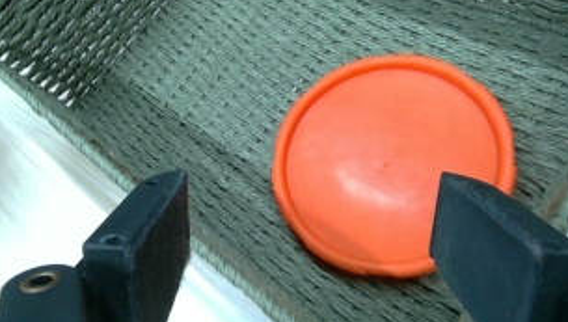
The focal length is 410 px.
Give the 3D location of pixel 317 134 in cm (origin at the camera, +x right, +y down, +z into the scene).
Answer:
(2.3, -1.8, 28.2)

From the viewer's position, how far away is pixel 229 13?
38.3cm

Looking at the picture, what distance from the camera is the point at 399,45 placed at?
0.315 metres

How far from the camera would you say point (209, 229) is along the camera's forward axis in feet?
0.985

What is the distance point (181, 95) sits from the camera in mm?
360

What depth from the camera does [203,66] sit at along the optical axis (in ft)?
1.202

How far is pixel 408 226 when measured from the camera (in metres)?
0.244

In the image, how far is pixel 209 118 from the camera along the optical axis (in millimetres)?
341

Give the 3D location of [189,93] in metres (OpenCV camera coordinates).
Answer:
(-0.084, -0.059, 0.358)

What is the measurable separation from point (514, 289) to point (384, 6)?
0.997 feet

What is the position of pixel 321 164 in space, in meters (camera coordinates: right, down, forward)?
(0.025, 0.003, 0.274)

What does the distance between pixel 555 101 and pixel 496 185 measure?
7.8 cm

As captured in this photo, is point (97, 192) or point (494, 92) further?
point (97, 192)

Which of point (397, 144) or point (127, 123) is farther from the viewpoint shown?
point (127, 123)

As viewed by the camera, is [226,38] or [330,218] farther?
[226,38]

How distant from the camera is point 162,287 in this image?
0.079 metres

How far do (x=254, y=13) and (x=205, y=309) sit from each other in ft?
0.852

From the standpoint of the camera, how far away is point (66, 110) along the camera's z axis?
1.204 ft

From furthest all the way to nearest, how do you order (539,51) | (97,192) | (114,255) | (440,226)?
(97,192) > (539,51) > (440,226) > (114,255)

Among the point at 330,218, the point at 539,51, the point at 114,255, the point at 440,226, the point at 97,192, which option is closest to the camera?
the point at 114,255

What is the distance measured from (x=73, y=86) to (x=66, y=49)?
0.037 m

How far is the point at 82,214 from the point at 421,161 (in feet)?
0.926

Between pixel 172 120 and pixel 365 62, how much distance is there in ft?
0.566
